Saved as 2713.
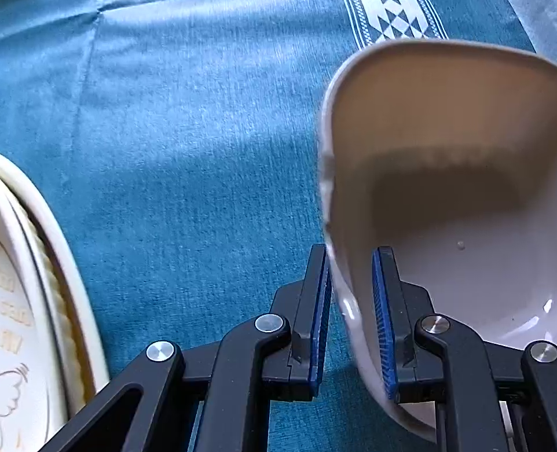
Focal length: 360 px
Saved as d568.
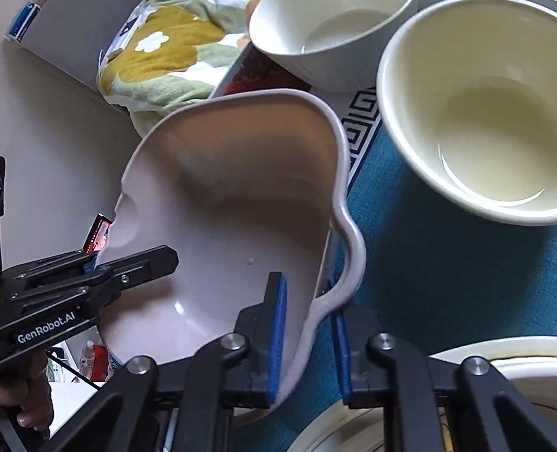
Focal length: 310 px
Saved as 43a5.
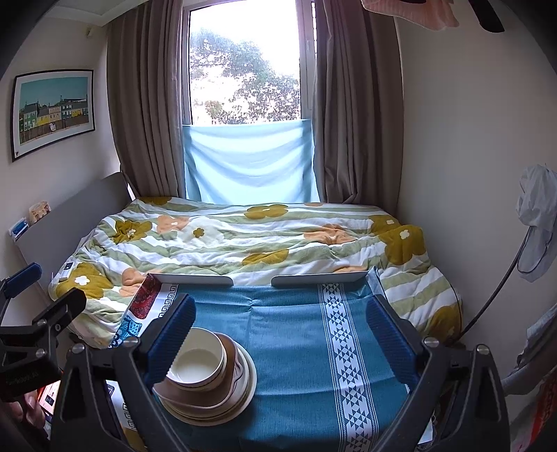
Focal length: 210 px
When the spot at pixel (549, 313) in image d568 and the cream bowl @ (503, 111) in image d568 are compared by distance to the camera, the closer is the spot at pixel (549, 313) in image d568.
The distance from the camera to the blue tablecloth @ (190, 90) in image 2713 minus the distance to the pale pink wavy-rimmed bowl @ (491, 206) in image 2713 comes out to 0.029 metres.
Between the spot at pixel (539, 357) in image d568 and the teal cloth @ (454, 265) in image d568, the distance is 0.064 metres.
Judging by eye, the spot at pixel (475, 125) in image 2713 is 0.146 metres from the camera.
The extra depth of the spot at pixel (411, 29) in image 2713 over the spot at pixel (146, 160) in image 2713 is 0.035 metres.
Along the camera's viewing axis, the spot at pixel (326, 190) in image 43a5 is 1.614 metres out.
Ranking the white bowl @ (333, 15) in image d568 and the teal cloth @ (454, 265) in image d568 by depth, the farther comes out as the white bowl.
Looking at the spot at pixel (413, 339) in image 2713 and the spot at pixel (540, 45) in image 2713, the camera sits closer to the spot at pixel (413, 339) in image 2713.
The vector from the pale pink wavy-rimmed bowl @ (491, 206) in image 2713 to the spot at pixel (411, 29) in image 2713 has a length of 0.139 metres.
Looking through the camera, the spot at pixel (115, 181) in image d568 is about 0.966 metres away.
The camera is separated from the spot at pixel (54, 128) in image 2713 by 0.174 metres.
